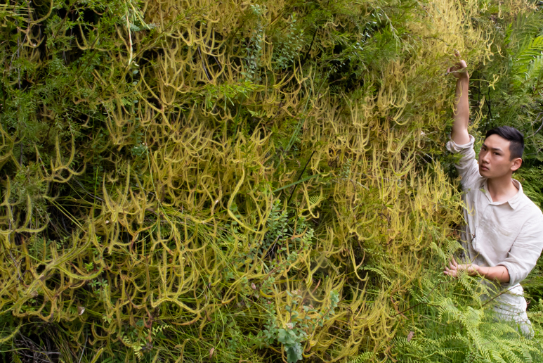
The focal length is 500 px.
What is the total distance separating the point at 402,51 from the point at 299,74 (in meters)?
0.92

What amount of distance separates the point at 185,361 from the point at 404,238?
1.13 m

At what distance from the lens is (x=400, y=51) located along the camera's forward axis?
10.2 ft

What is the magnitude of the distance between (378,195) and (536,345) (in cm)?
127

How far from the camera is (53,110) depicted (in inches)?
78.6

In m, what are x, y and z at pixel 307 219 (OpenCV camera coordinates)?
(0.17, 0.17, 2.25)

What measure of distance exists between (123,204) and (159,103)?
0.61 m

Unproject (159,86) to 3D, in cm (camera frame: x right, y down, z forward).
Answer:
(-45, -40, 218)

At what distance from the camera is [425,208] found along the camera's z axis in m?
2.58

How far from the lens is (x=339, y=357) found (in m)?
1.92

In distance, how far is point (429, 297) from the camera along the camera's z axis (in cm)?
246

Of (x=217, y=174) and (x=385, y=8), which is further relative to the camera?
(x=385, y=8)

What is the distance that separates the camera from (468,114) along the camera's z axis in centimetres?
346

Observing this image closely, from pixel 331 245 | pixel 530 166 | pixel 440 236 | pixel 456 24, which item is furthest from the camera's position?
pixel 530 166

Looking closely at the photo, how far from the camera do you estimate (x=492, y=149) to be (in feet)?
11.0

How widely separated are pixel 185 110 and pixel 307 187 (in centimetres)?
65

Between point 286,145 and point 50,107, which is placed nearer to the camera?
point 50,107

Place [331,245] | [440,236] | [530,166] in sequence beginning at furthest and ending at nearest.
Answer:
[530,166], [440,236], [331,245]

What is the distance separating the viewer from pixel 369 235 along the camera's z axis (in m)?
2.35

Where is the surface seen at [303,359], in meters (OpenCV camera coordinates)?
(0.14, 0.72, 1.99)

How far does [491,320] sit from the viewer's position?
2.69 meters

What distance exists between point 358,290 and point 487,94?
2.98 m

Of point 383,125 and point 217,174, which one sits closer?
point 217,174
